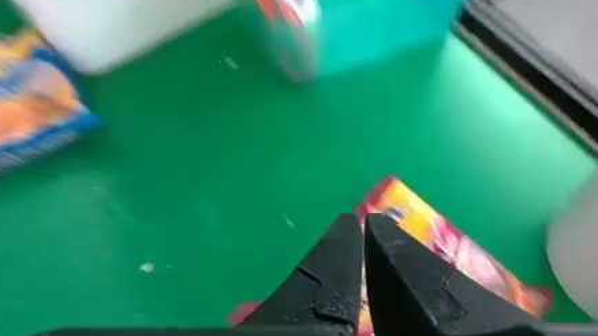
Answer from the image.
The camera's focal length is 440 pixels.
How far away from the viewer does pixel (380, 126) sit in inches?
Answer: About 13 inches from the camera.
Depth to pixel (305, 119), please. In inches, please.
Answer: The camera is 13 inches from pixel (305, 119).
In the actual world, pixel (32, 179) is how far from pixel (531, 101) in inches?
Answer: It's about 15 inches.
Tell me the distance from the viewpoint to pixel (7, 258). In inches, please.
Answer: It's about 11 inches away.
